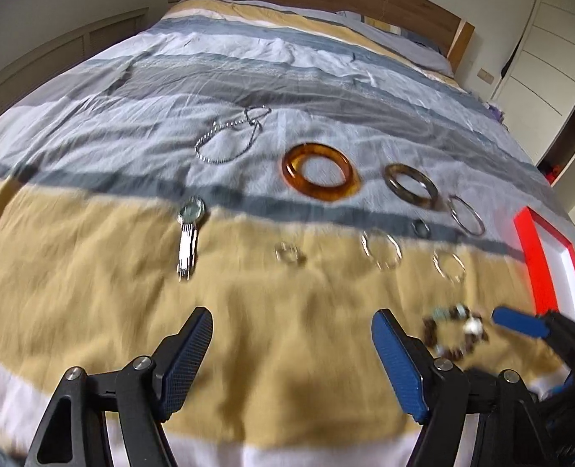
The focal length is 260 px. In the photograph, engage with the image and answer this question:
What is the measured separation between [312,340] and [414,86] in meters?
0.866

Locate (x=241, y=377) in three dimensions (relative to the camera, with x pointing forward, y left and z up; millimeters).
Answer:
(135, 28, -86)

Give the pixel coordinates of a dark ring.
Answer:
(421,227)

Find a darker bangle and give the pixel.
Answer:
(412, 187)

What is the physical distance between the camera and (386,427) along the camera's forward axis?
0.404 feet

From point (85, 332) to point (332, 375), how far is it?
0.164 m

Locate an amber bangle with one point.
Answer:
(320, 171)

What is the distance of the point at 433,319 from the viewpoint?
6.85 inches

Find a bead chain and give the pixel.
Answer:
(229, 135)

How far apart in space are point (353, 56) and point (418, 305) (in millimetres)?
894

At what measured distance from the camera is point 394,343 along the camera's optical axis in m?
0.086

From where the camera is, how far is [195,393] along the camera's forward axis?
0.124m

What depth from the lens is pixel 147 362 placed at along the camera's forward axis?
7.2 cm

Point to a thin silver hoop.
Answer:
(466, 215)

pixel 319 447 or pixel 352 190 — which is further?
pixel 352 190

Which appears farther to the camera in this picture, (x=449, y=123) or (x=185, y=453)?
(x=449, y=123)

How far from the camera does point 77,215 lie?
173mm

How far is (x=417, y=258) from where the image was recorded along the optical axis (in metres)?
0.216

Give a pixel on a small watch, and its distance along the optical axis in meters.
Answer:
[189,235], 0.190 meters

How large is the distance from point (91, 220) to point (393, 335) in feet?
0.757

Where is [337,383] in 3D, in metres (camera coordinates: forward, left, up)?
(0.135, -0.030, -0.090)

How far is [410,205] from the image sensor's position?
258mm

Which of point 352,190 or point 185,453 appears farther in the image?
point 352,190
